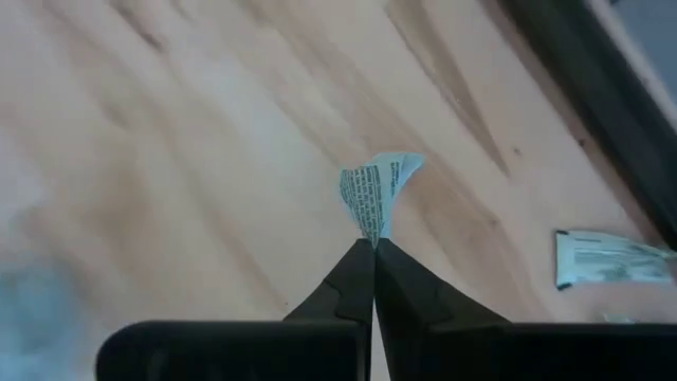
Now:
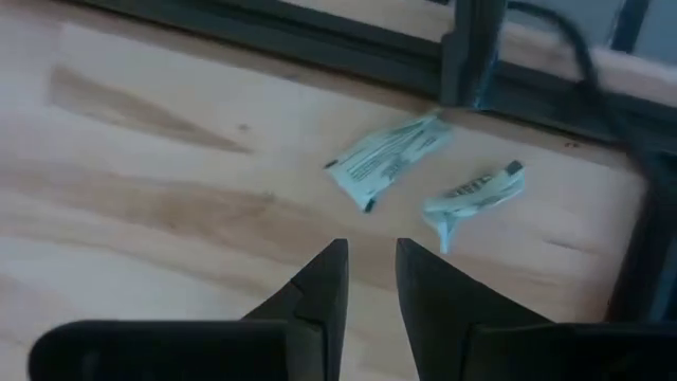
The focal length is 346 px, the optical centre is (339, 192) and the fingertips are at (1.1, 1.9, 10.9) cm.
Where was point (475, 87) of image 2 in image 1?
out of view
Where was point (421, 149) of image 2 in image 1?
[647, 276]
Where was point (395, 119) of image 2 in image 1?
[634, 235]
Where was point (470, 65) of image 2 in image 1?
out of view
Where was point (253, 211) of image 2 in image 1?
[474, 221]
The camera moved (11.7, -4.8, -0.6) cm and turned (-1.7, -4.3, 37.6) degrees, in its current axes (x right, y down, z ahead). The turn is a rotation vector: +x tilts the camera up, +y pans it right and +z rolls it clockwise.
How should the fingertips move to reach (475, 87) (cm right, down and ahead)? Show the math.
Match in image 1: out of view, so can't triangulate
Depth by eye ≈ 13.7 cm
Right of the camera = (x - centre x) · depth / focal length = (475 - 339) · 13.7 / 346 = 5.4 cm
Down from the camera = (y - centre y) · depth / focal length = (87 - 192) · 13.7 / 346 = -4.2 cm
From the fingertips = (right, down, depth) - fingertips = (5.4, -4.2, 13.7) - (1.1, 1.9, 10.9) = (4.3, -6.1, 2.8) cm
Between the fingers? no
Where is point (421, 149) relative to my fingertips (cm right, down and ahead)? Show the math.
Match in image 1: (647, 276)
Lens distortion: small
With the camera's turn undone = (647, 276) rotated by (1.7, 4.3, -37.6) degrees = (679, 43)
Shift in x = 679 - 421 = 258 px
Pixels from centre = 679 - 339 = 340 px
Depth = (focal length · move right - pixels from centre · move ahead) / shift = (346 · 11.7 - 340 · (-0.6)) / 258 = (4048.2 - (-204)) / 258 = 4252.2 / 258 = 16.5 cm
Right of the camera = (x - centre x) · depth / focal length = (421 - 339) · 16.5 / 346 = 3.9 cm
Down from the camera = (y - centre y) · depth / focal length = (149 - 192) · 16.5 / 346 = -2.1 cm
From the fingertips = (right, down, depth) - fingertips = (3.9, -2.1, 16.5) - (1.1, 1.9, 10.9) = (2.8, -4.0, 5.6) cm
Between the fingers? no
